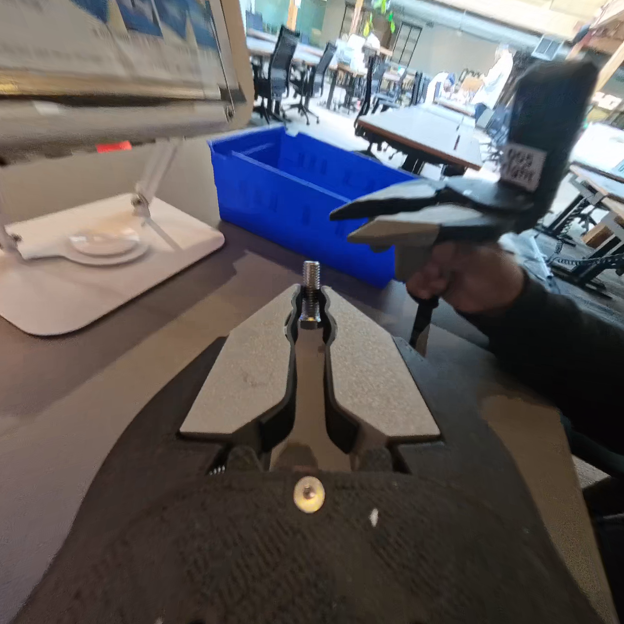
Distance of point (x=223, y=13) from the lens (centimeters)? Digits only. 24.3
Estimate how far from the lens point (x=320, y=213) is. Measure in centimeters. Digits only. 31.9
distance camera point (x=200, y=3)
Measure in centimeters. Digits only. 22.2
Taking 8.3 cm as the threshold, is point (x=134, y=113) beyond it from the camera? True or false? true
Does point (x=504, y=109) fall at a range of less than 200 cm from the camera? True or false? false
